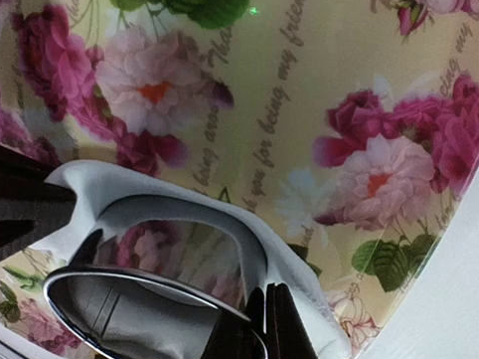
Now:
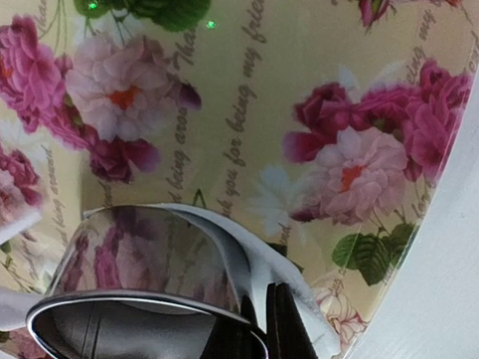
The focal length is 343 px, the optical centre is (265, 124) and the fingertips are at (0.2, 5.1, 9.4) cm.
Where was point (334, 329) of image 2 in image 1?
[345, 332]
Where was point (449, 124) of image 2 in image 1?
out of view
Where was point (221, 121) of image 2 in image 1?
[252, 122]
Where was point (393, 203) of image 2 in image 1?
[416, 213]
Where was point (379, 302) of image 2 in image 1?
[394, 309]
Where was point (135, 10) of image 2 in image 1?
[171, 5]
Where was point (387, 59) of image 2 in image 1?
[421, 69]
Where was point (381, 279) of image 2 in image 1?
[398, 287]
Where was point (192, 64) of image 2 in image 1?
[226, 62]
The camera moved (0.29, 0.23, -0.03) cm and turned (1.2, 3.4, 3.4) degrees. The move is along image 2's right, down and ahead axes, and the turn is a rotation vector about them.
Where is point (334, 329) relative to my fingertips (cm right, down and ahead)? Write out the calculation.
In image 1: (345, 332)
Lens distortion: too large to triangulate
Estimated depth ≈ 11.1 cm
Right of the camera ≈ 2.6 cm
Down from the camera ≈ 7.7 cm
Offset = (right, down, depth) - fingertips = (2.6, 7.7, 11.1) - (0.2, 5.1, 9.4) = (2.4, 2.6, 1.7) cm
If I closed now, would that point be between the fingertips? no
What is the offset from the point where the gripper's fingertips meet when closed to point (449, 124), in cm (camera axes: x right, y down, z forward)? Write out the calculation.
In image 1: out of view, so can't triangulate
Estimated depth ≈ 7.4 cm
Right of the camera ≈ 4.4 cm
Down from the camera ≈ 0.0 cm
Offset = (right, down, depth) - fingertips = (4.4, 0.0, 7.4) - (0.2, 5.1, 9.4) = (4.2, -5.1, -2.0) cm
If I closed now, would that point be between the fingertips? no
